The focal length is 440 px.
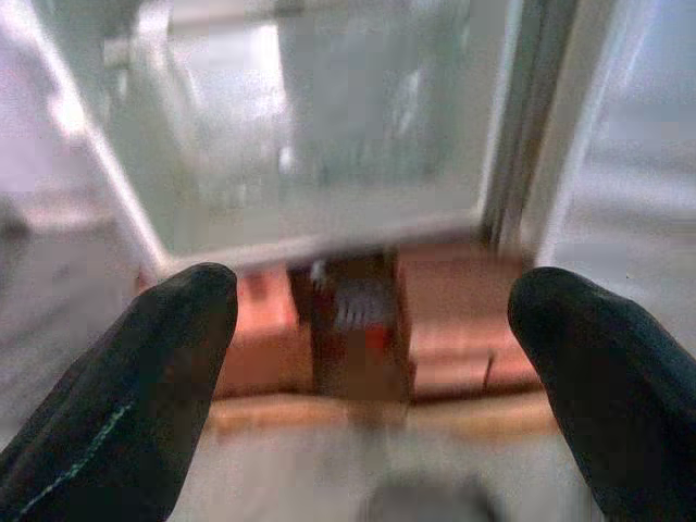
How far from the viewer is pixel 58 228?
0.972 m

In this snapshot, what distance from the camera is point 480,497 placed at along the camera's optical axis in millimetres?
557

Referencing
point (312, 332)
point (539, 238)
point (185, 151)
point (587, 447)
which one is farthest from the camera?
point (312, 332)

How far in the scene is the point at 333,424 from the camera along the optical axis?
62.5cm

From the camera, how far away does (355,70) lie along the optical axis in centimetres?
49.6

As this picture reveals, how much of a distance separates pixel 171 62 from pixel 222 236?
20.5cm

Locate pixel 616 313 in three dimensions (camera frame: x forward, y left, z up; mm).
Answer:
(72, -43, -9)

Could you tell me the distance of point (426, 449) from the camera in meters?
0.603

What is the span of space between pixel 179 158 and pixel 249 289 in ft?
0.625

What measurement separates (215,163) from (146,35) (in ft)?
0.578

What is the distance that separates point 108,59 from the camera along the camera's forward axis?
0.424 m

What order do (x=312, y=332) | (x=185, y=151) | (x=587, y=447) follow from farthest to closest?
(x=312, y=332) → (x=185, y=151) → (x=587, y=447)

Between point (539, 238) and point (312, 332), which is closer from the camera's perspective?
point (539, 238)

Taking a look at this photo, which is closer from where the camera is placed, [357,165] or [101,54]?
[101,54]

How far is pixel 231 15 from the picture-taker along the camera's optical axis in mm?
423

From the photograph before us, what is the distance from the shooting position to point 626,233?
1.204 feet

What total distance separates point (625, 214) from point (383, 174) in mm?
309

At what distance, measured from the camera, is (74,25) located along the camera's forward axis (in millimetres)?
375

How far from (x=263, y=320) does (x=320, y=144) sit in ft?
0.856

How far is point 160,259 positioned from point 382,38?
0.347 m

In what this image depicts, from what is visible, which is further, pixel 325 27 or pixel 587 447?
pixel 325 27

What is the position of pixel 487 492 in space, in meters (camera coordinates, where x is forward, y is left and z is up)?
(0.561, -0.174, -0.296)

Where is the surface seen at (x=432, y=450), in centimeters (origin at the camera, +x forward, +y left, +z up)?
(60.2, -11.0, -26.0)
